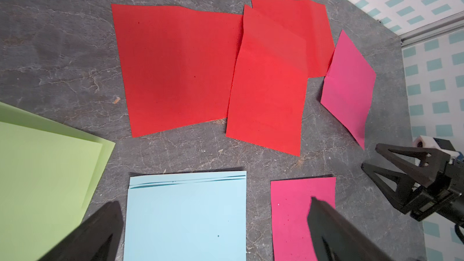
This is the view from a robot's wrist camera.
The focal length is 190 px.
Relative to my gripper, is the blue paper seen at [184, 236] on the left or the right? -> Left
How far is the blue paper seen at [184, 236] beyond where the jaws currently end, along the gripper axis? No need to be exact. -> ~3 in
